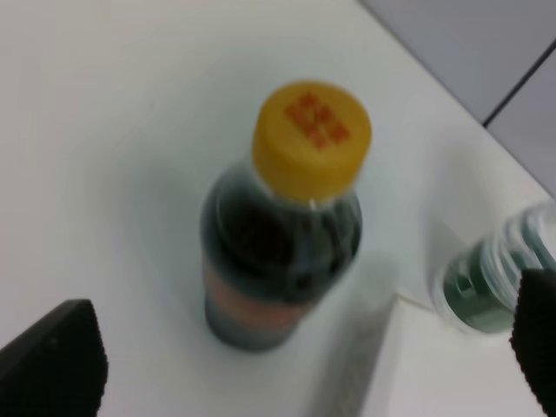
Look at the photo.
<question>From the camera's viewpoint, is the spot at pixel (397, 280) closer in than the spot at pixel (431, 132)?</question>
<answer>Yes</answer>
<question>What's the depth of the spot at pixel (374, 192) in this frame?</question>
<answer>45.0 cm</answer>
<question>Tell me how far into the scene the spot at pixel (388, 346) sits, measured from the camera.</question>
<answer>36.1 cm</answer>
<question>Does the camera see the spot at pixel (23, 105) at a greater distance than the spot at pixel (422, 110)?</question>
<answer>No</answer>
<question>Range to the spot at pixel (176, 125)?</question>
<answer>44.1 cm</answer>
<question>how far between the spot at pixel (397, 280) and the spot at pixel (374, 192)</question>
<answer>7.8 cm</answer>
